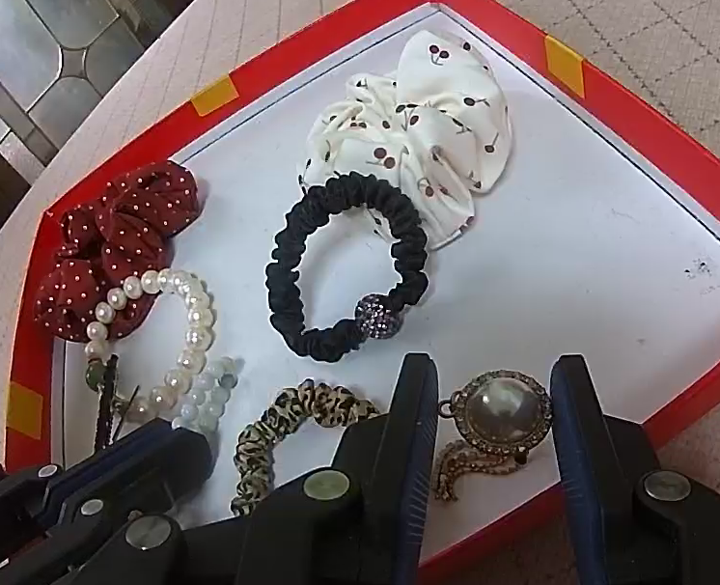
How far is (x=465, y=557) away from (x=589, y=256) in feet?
0.308

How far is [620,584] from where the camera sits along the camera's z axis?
0.065 m

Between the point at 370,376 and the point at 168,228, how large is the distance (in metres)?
0.140

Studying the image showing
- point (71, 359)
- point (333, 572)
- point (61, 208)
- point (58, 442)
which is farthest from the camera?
point (61, 208)

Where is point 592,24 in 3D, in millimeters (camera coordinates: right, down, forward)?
(105, -125, 240)

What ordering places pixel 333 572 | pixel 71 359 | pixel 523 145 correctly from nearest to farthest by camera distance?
1. pixel 333 572
2. pixel 523 145
3. pixel 71 359

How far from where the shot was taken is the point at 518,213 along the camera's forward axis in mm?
188

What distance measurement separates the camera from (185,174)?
0.274m

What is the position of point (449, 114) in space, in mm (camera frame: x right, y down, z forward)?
(28, -57, 182)

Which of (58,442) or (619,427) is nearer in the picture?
(619,427)

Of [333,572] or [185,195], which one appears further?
[185,195]

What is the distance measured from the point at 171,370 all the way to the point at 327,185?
95 mm

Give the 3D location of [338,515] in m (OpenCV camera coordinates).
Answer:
(-0.004, 0.031, 0.080)

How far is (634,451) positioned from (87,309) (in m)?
0.229

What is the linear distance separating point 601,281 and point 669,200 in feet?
0.116

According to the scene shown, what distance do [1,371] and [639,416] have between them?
342mm

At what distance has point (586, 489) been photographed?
0.261 ft

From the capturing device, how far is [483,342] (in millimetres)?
168

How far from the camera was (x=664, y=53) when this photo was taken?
0.208 metres

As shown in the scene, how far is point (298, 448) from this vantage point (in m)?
0.177

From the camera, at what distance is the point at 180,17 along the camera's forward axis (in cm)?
54.4

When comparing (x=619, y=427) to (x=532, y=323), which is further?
(x=532, y=323)

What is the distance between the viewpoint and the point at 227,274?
0.242 meters
